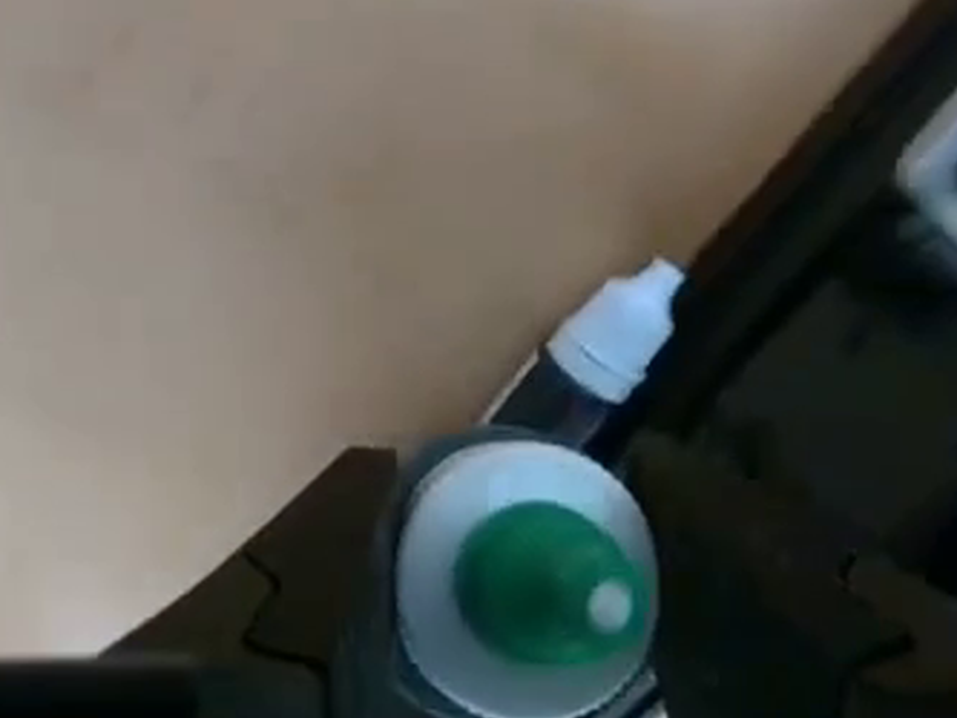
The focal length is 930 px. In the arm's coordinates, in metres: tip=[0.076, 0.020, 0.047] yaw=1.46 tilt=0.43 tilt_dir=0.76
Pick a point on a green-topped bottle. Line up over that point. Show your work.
Green-topped bottle: at (524, 578)
Spot straight below the gripper: (380, 234)
Error right in the picture ≈ -0.010 m, ignoring height (the point only appears right of the landing spot because of the viewpoint)
Error up in the picture ≈ 0.012 m, ignoring height (the point only appears below the landing spot because of the viewpoint)
Picture right, in the arm's axes = (cos(yaw), sin(yaw)) = (cos(1.46), sin(1.46)) = (0.111, 0.994)
Picture up, in the arm's axes = (-sin(yaw), cos(yaw)) = (-0.994, 0.111)
Move = error right × picture right + error up × picture up = -0.010 × (0.111, 0.994) + 0.012 × (-0.994, 0.111) = (-0.013, -0.009) m
Goal = tip + move = (0.076, 0.020) + (-0.013, -0.009) = (0.063, 0.011) m
Length of the move = √((-0.013)² + (-0.009)²) = 0.016 m
Lined up before the move (within 0.02 m)? 0.016 < 0.02, so yes
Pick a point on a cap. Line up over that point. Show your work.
Cap: at (435, 624)
Spot straight below the gripper: (380, 234)
Error right in the picture ≈ -0.018 m, ignoring height (the point only appears right of the landing spot because of the viewpoint)
Error up in the picture ≈ 0.008 m, ignoring height (the point only appears below the landing spot because of the viewpoint)
Picture right, in the arm's axes = (cos(yaw), sin(yaw)) = (cos(1.46), sin(1.46)) = (0.111, 0.994)
Picture up, in the arm's axes = (-sin(yaw), cos(yaw)) = (-0.994, 0.111)
Move = error right × picture right + error up × picture up = -0.018 × (0.111, 0.994) + 0.008 × (-0.994, 0.111) = (-0.010, -0.017) m
Goal = tip + move = (0.076, 0.020) + (-0.010, -0.017) = (0.066, 0.003) m
Length of the move = √((-0.010)² + (-0.017)²) = 0.01972 m
Lined up before the move (within 0.02 m)? 0.01972 < 0.02, so yes
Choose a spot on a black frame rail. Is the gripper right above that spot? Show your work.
Black frame rail: at (742, 274)
Spot straight below the gripper: (380, 234)
Error right in the picture ≈ 0.063 m
Error up in the picture ≈ -0.013 m
Picture right, in the arm's axes = (cos(yaw), sin(yaw)) = (cos(1.46), sin(1.46)) = (0.111, 0.994)
Picture up, in the arm's axes = (-sin(yaw), cos(yaw)) = (-0.994, 0.111)
Move = error right × picture right + error up × picture up = 0.063 × (0.111, 0.994) + (-0.013) × (-0.994, 0.111) = (0.020, 0.061) m
Goal = tip + move = (0.076, 0.020) + (0.020, 0.061) = (0.096, 0.081) m
Length of the move = √(0.020² + 0.061²) = 0.064 m
Lined up (within 0.02 m)? 0.064 ≥ 0.02, so no
